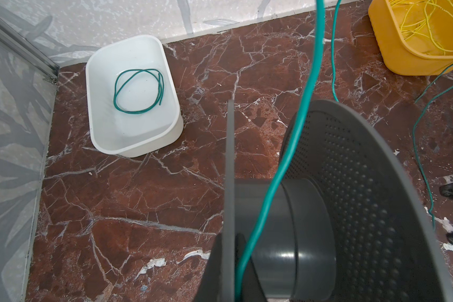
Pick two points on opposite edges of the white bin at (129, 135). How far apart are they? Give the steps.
True span: about 24.7 cm
Edge pixels: (113, 43), (144, 154)
Span in pixels = sqrt((144 - 113)^2 + (154 - 43)^2) = 115 px
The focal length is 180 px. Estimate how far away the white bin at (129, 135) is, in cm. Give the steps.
Distance = focal length * true span / span in pixels = 180 * 24.7 / 115 = 38.7 cm
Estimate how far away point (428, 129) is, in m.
0.359
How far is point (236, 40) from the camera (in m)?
0.463
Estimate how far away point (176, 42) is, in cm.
47.1
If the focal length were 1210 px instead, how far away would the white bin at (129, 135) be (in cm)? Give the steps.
Distance = focal length * true span / span in pixels = 1210 * 24.7 / 115 = 259.9 cm
